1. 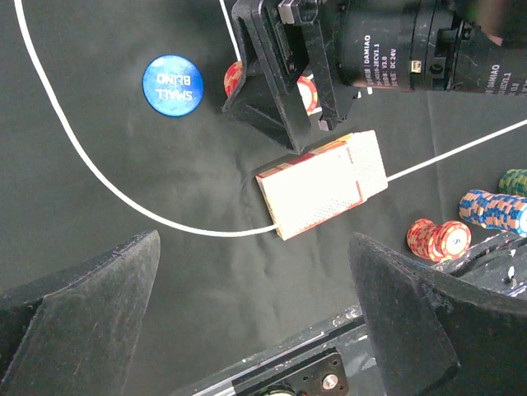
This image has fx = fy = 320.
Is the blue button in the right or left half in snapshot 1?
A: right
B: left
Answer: B
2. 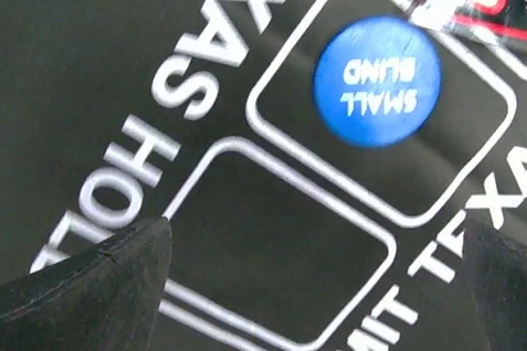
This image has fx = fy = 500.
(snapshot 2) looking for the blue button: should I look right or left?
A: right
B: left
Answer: A
